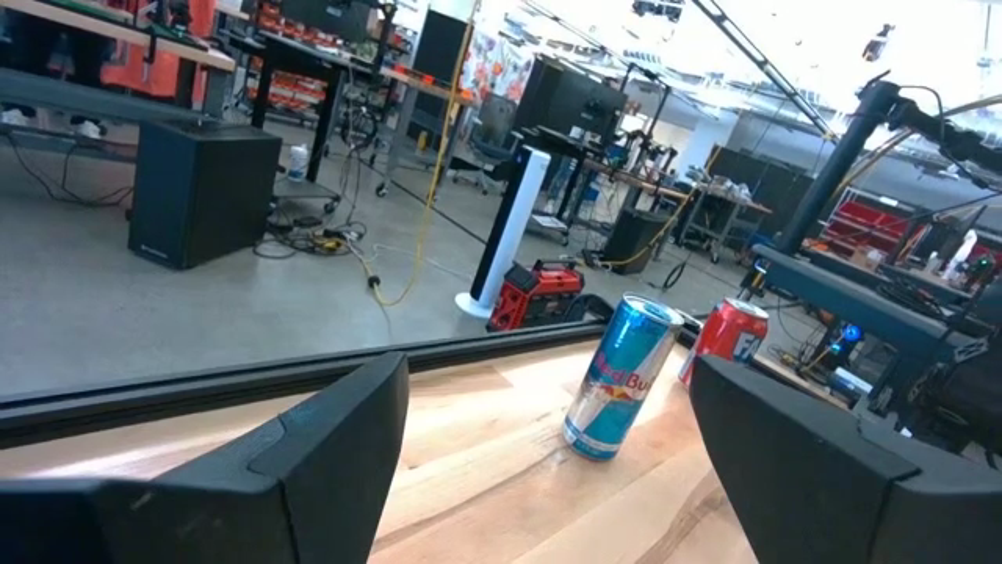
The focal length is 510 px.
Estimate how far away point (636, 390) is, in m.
0.392
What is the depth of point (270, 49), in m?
2.834
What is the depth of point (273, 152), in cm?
238.2
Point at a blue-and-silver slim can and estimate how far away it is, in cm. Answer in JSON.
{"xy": [645, 326], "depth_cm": 37.9}
